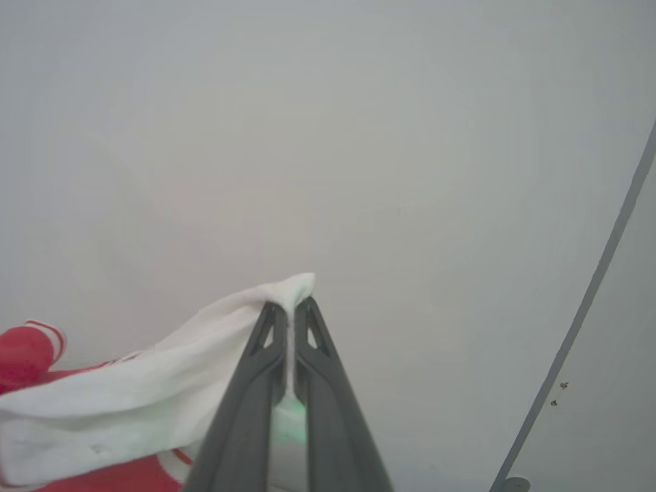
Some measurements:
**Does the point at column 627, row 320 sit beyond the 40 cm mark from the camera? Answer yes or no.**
Yes

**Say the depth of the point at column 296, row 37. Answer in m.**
The estimated depth of the point at column 296, row 37 from the camera is 0.391 m.

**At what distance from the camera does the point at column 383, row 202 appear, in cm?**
The point at column 383, row 202 sits 43.3 cm from the camera.

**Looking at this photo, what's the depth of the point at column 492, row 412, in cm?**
The distance from the camera to the point at column 492, row 412 is 53.1 cm.

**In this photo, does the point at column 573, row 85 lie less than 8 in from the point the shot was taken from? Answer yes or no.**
No

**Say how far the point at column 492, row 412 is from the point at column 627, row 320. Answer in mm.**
Taking depth into account, the point at column 492, row 412 and the point at column 627, row 320 are 219 mm apart.

